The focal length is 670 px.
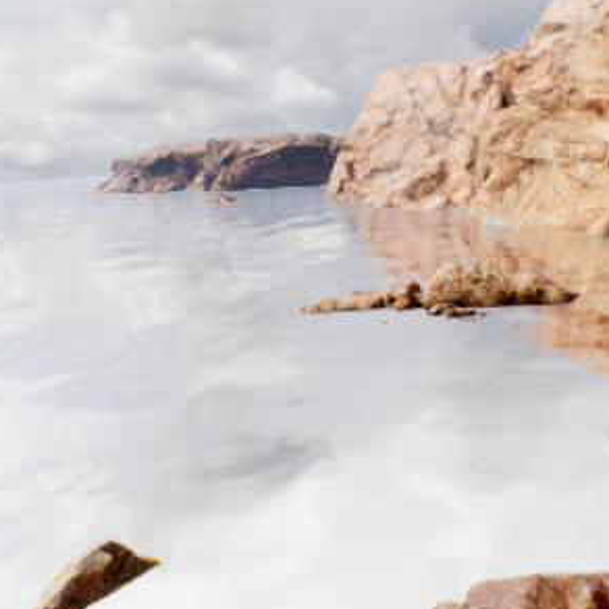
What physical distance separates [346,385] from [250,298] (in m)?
19.7

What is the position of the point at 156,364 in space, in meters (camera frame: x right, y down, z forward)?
(-7.42, 2.73, 35.03)

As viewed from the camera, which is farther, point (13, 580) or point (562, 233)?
point (562, 233)

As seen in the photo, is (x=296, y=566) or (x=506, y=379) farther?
(x=506, y=379)

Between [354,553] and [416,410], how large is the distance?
944 centimetres

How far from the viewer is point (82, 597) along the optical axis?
1724 cm

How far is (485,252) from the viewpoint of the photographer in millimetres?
61417

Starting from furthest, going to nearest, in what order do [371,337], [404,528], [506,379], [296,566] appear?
[371,337] → [506,379] → [404,528] → [296,566]

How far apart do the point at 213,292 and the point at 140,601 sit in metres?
35.6

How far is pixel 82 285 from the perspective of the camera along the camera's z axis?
5787cm

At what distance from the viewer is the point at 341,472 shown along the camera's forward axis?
74.3ft

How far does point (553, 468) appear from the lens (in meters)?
21.9

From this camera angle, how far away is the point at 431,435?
2490 cm

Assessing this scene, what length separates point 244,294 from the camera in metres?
50.3

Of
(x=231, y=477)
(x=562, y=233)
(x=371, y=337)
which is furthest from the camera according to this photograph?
(x=562, y=233)

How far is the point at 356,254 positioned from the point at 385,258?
13.4 ft

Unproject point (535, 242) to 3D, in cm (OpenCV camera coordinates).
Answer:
(2311, -660, 6561)

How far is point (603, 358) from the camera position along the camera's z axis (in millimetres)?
31403

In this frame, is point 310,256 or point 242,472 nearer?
point 242,472

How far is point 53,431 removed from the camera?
90.5 feet

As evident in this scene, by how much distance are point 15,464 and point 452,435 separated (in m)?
15.4

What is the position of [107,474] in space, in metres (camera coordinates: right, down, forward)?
(-6.55, 5.42, 23.74)

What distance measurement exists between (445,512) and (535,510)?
2487 mm
